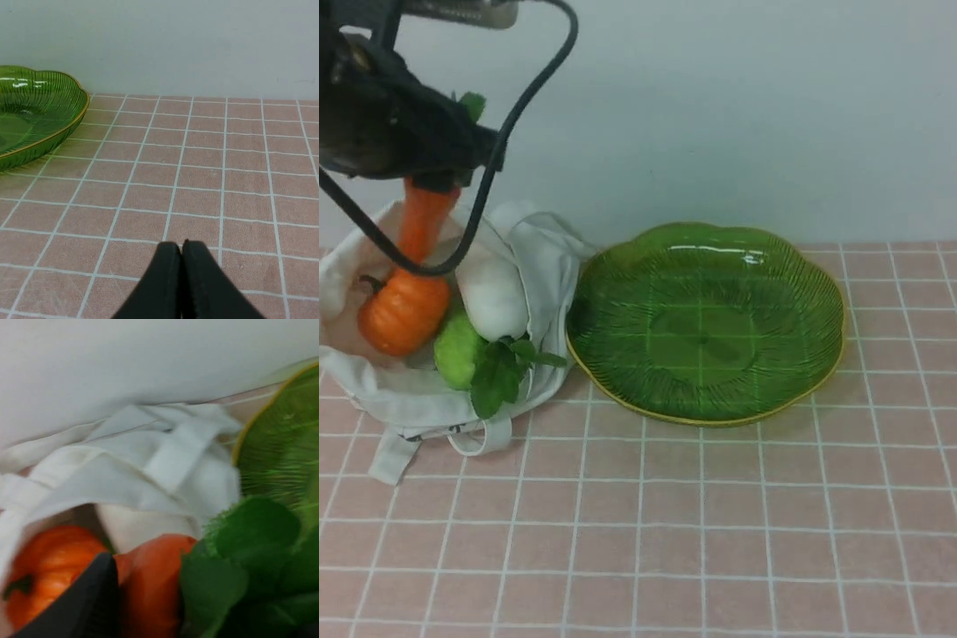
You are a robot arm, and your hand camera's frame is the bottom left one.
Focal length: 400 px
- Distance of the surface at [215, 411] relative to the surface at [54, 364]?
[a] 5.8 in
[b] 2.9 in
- a
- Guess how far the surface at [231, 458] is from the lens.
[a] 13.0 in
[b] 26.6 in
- a
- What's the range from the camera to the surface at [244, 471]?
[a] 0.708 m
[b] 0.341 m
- b
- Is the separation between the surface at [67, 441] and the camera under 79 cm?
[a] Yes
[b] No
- a
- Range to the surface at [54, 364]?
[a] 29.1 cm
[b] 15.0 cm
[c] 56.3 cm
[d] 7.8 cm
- a
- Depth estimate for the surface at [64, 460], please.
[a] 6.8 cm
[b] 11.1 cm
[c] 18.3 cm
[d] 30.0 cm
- d
